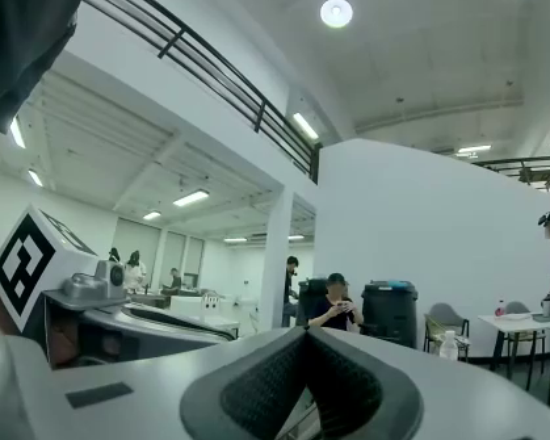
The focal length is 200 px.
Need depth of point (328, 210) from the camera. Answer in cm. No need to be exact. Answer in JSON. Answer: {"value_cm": 324}
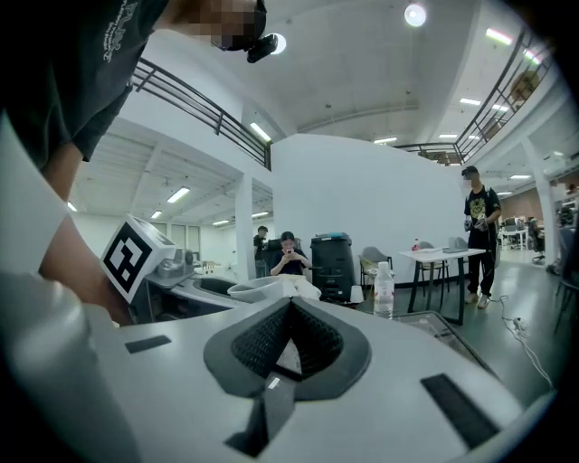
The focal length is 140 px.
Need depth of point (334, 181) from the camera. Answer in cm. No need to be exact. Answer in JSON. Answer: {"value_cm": 253}
